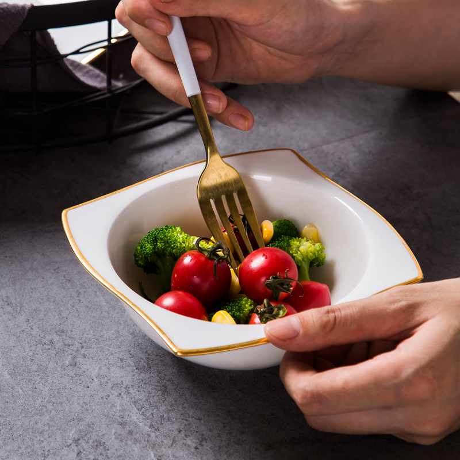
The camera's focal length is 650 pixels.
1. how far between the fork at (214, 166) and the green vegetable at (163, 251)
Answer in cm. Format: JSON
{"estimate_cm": 5.5}
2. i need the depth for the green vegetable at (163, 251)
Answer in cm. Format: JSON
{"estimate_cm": 33.5}
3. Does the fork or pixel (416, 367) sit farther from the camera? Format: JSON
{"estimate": "fork"}
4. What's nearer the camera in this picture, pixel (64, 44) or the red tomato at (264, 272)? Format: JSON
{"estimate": "red tomato at (264, 272)"}
